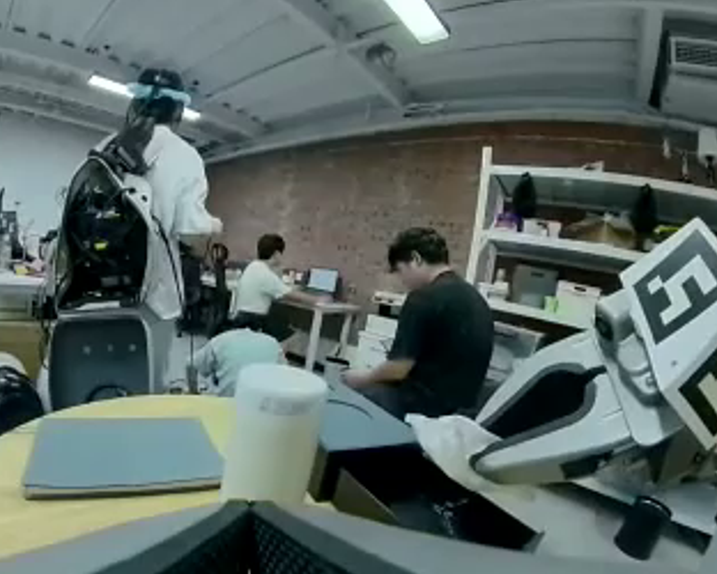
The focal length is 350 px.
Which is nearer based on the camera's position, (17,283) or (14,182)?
(17,283)

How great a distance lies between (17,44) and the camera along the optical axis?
6.079 ft

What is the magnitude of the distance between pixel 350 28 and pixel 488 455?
315.9 cm

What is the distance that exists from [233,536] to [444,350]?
114.2 centimetres

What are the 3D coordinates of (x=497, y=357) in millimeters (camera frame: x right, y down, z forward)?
(888, 419, 2229)

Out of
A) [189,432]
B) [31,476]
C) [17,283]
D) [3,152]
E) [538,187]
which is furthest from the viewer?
[3,152]

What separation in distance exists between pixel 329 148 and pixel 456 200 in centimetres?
159.6

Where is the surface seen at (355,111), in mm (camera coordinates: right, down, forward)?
(39, -1917, 3751)

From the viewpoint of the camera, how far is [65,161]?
3446 mm

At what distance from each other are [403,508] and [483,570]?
351mm

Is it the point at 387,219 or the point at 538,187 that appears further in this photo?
the point at 387,219

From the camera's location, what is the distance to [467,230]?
309.0 centimetres

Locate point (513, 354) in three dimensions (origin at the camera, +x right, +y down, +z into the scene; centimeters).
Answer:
(98.4, 39.8, 220.6)

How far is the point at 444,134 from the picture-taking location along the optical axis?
10.782 ft

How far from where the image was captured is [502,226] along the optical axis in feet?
8.159

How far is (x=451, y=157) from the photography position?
10.610ft

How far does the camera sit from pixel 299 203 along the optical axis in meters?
4.031

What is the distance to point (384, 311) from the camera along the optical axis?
10.429 feet

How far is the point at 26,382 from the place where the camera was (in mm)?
922

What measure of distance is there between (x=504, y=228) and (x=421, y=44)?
5.196 ft

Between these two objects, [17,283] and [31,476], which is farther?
[17,283]

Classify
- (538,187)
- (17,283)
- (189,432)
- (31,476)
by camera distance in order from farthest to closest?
1. (538,187)
2. (17,283)
3. (189,432)
4. (31,476)

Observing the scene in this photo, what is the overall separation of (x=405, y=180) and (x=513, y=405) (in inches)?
133.21
